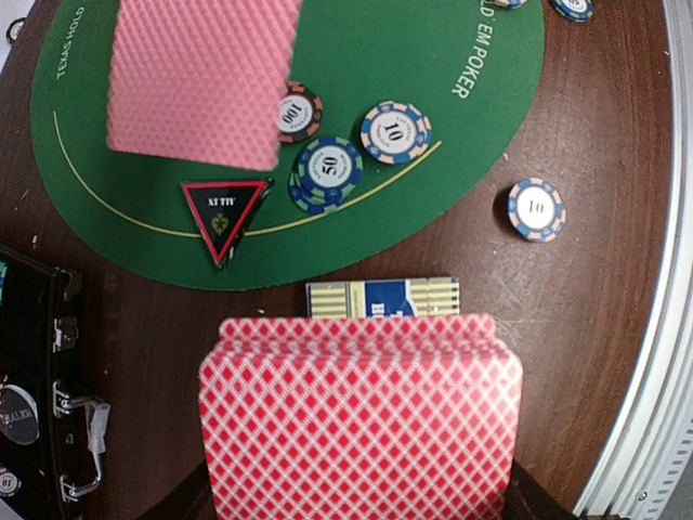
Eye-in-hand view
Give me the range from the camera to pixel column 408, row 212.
22.7 cm.
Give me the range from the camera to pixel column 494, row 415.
6.3 cm.
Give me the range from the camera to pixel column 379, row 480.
6.3 cm.
